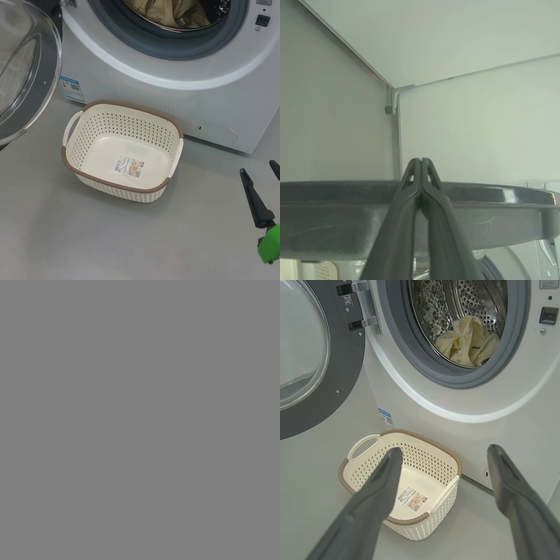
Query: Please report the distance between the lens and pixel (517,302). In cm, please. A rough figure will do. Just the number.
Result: 29
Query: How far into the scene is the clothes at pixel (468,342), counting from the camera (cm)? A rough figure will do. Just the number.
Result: 53
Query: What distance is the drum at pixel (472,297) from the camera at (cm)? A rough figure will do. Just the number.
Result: 63
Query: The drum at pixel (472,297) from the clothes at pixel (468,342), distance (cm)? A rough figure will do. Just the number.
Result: 20
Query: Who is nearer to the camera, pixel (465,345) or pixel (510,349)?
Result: pixel (510,349)
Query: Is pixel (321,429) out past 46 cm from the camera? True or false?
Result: true
